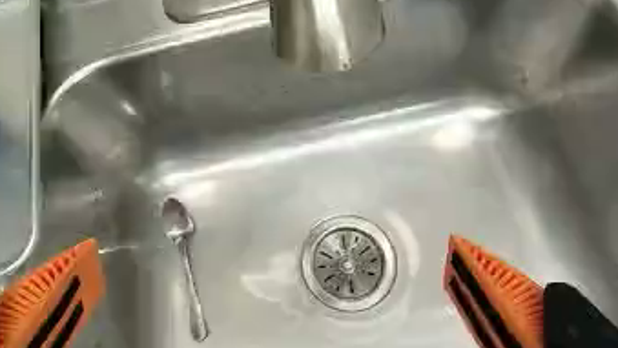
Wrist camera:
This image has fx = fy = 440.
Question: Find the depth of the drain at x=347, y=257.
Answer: Roughly 53.0 centimeters.

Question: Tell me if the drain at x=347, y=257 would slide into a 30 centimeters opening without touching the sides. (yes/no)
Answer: Yes

